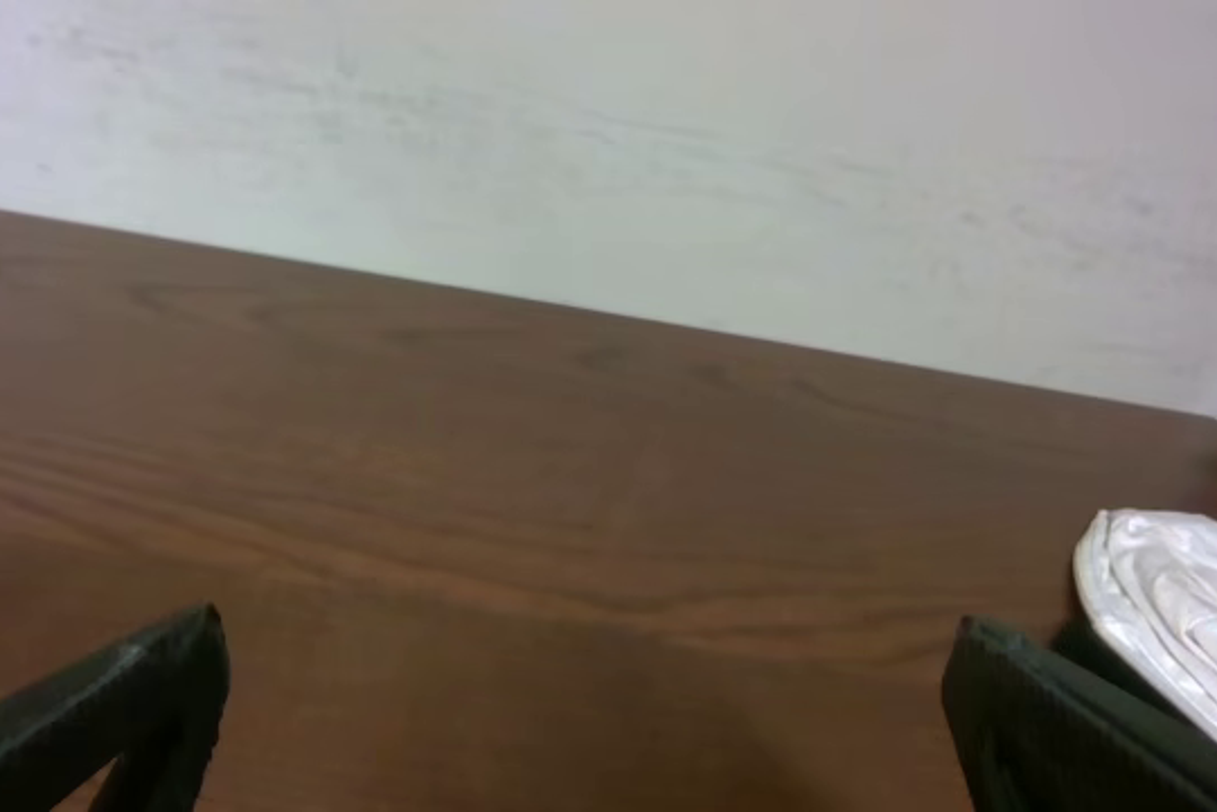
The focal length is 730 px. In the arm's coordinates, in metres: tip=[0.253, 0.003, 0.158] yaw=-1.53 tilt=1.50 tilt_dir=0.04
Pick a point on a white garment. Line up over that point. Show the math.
White garment: pixel (1195, 594)
Where the gripper would land: below the image
Offset right in the image ≈ 0.317 m
Offset up in the image ≈ 0.207 m
Image right, in the arm's axes = (cos(yaw), sin(yaw)) = (cos(-1.53), sin(-1.53)) = (0.041, -0.999)
Image up, in the arm's axes = (-sin(yaw), cos(yaw)) = (0.999, 0.041)
Move = offset right × image right + offset up × image up = 0.317 × (0.041, -0.999) + 0.207 × (0.999, 0.041) = (0.220, -0.308) m
Target = tip + move = (0.253, 0.003) + (0.220, -0.308) = (0.473, -0.305) m
Distance to move = √(0.220² + (-0.308)²) = 0.379 m
Already lined up (within 0.02 m)? 0.379 ≥ 0.02, so no
